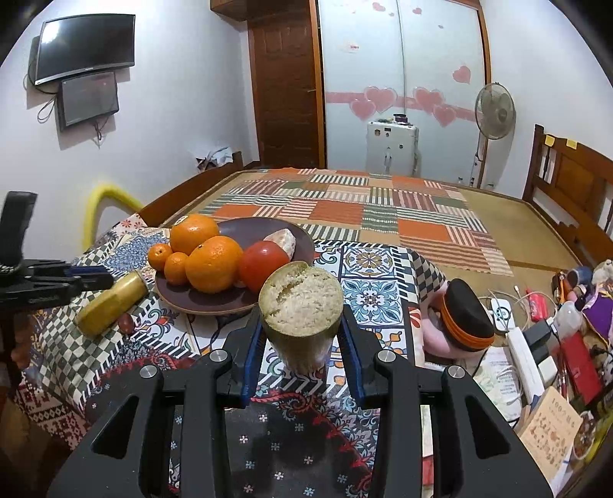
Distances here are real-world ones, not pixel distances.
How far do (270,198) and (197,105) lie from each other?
1.49 meters

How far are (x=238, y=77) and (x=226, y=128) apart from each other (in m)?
0.75

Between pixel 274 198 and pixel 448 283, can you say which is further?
pixel 274 198

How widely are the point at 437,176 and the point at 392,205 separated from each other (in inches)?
53.41

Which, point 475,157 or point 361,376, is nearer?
point 361,376

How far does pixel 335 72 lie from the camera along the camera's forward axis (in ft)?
5.12

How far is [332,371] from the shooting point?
0.558 feet

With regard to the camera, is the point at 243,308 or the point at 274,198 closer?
the point at 243,308

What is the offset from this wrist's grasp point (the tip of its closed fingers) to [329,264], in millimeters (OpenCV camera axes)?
(35, -24, 157)

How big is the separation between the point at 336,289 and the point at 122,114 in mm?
1684

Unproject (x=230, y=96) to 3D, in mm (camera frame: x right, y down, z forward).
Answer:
(-749, -1720, 2082)

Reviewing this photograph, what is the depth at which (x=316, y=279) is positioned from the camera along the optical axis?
0.10m

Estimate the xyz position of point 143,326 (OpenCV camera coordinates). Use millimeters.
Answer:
(-170, 78, 210)

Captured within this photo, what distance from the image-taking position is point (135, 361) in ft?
0.56

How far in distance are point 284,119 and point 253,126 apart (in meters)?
0.42

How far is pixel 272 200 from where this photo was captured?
0.97m

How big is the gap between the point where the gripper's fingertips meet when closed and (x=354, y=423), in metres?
0.09

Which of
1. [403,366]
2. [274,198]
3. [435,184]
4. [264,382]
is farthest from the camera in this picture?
[435,184]

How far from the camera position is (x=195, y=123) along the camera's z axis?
1.70 meters

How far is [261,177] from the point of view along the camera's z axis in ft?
4.13

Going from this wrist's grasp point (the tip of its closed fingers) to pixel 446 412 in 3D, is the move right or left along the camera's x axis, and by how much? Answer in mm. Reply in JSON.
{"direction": "right", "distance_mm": 45}

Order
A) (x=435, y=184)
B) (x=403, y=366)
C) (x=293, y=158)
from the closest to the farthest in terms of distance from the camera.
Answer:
(x=403, y=366) → (x=435, y=184) → (x=293, y=158)

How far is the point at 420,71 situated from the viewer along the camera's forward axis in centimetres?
131.7

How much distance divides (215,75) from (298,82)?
0.93 m

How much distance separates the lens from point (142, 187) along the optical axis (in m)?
1.30

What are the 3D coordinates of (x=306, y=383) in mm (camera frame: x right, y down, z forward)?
(6, 99, 164)

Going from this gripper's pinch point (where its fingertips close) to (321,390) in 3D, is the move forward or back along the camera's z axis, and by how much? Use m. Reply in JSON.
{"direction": "forward", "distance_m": 0.028}
